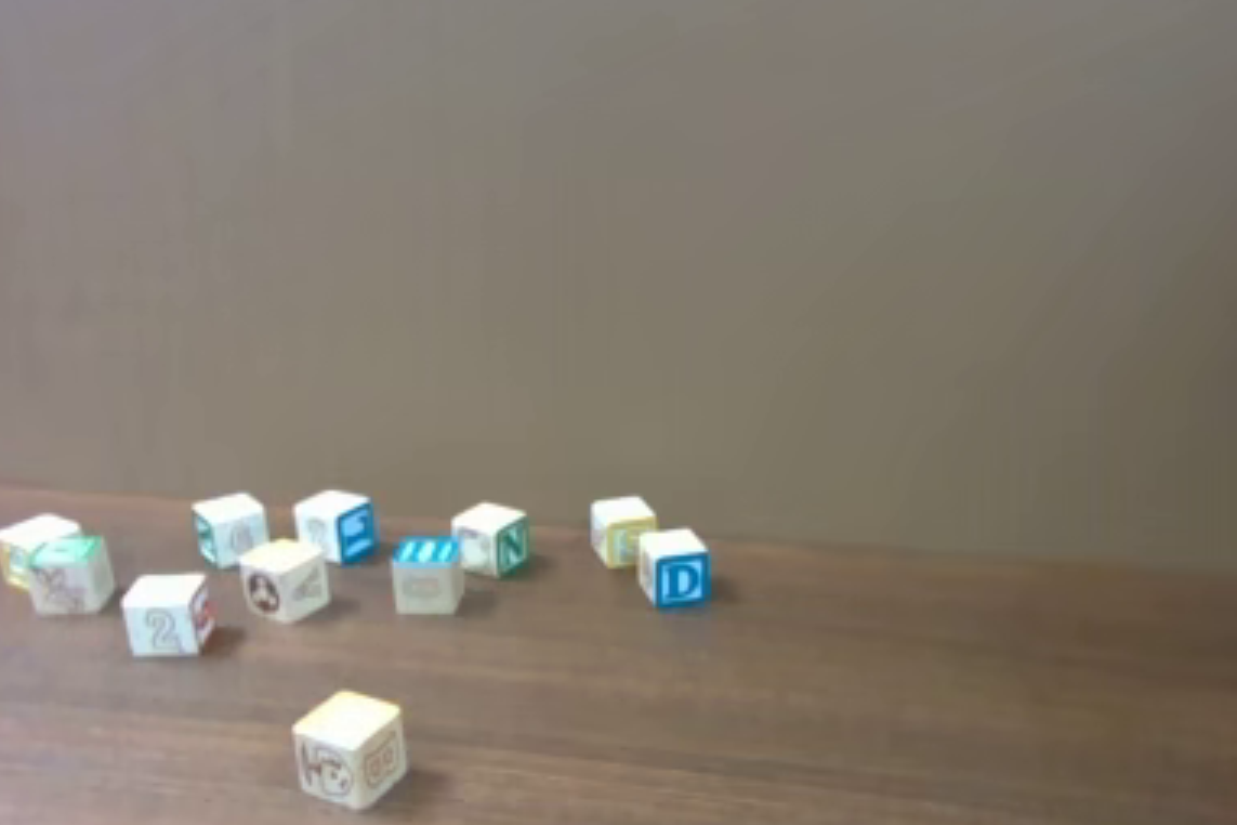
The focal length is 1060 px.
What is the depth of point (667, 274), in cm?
58.5
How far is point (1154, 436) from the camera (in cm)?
59.1
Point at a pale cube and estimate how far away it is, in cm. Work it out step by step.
Pixel: (345, 735)
Endpoints: (350, 693), (350, 807)
Size in pixels = 807 − 693 = 114 px
True size ≈ 4.3 cm
Depth = focal length × true size / size in pixels = 1060 × 4.3 / 114 = 40.0 cm
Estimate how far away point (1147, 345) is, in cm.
57.0
